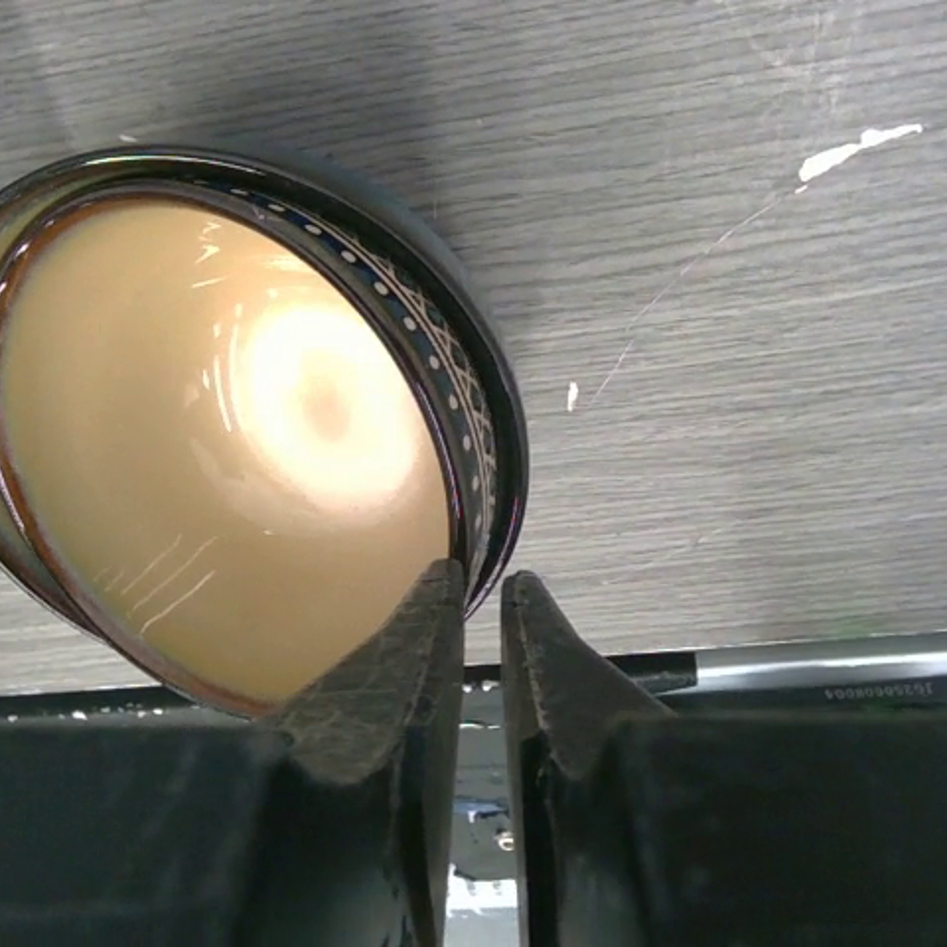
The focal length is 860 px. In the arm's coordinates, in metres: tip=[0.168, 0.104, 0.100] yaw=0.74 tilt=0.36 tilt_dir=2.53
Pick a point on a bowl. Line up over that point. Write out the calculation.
Bowl: pixel (277, 196)
Where the gripper would land: (488, 532)
Error right in the image ~ -0.035 m
Error up in the image ~ 0.061 m
Image right, in the arm's axes = (cos(yaw), sin(yaw)) = (cos(0.74), sin(0.74)) = (0.738, 0.674)
Image up, in the arm's axes = (-sin(yaw), cos(yaw)) = (-0.674, 0.738)
Move = error right * image right + error up * image up = -0.035 * (0.738, 0.674) + 0.061 * (-0.674, 0.738) = (-0.067, 0.021) m
New position = tip + move = (0.168, 0.104) + (-0.067, 0.021) = (0.101, 0.125) m
Length of the move = sqrt((-0.067)**2 + 0.021**2) = 0.070 m
Lined up before the move (within 0.02 m)? 0.070 >= 0.02, so no
